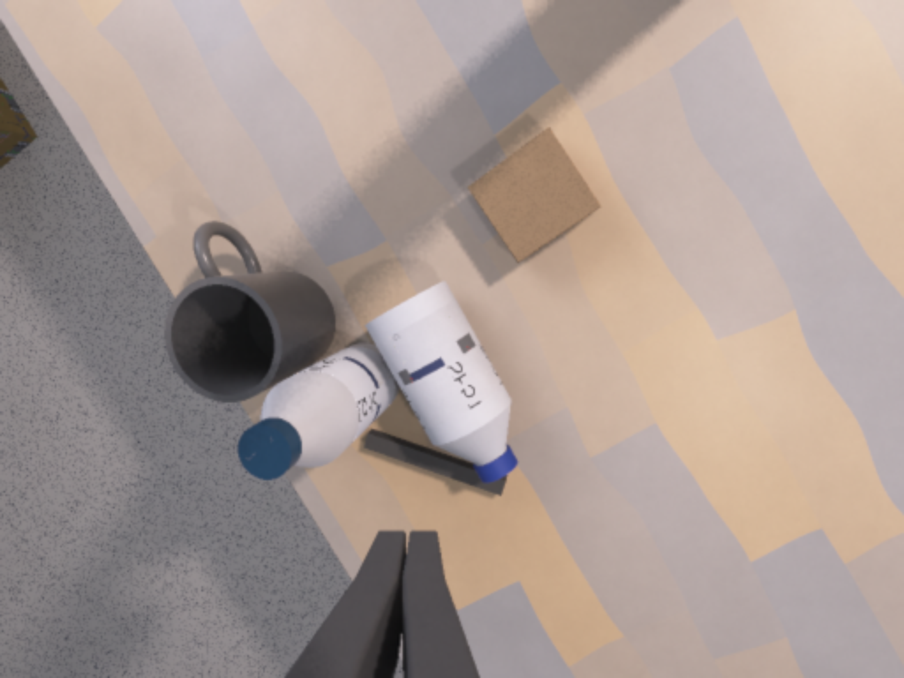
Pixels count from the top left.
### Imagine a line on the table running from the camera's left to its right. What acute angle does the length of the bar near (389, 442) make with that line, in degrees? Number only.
16

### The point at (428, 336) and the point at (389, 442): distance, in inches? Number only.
5

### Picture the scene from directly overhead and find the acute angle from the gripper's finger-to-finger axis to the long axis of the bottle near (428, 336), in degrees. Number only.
60

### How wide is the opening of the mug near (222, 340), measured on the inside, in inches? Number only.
3

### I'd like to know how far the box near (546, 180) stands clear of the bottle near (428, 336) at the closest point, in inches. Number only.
2

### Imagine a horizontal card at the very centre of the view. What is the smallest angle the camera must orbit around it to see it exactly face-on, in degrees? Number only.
14

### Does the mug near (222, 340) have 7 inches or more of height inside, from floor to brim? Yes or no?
No.

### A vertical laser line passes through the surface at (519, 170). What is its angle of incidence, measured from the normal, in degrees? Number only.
0

